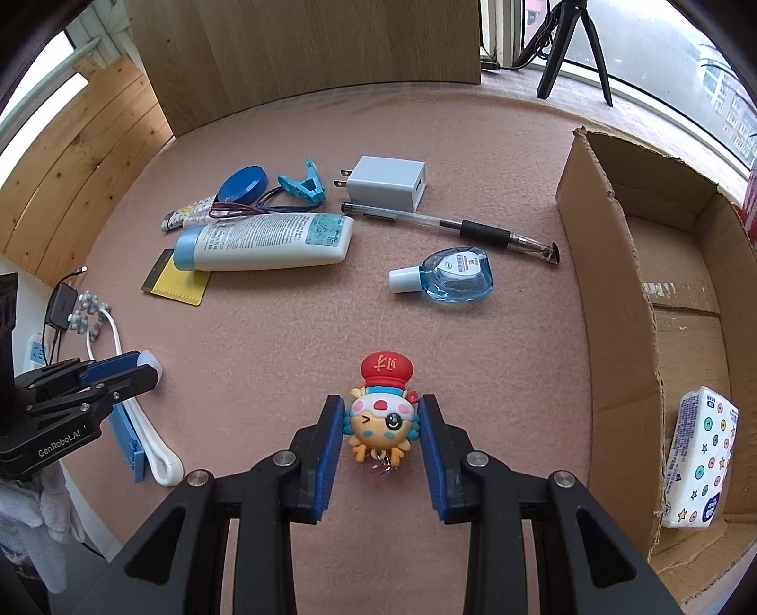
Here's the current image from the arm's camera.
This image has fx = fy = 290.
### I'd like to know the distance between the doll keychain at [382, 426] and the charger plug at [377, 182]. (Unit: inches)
Around 5.4 in, point to point.

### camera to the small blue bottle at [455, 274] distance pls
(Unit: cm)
Its depth is about 13.5 cm.

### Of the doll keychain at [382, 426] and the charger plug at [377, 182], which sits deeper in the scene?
The charger plug is more distant.

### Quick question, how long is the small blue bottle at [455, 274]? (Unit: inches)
That's around 2.0 in.

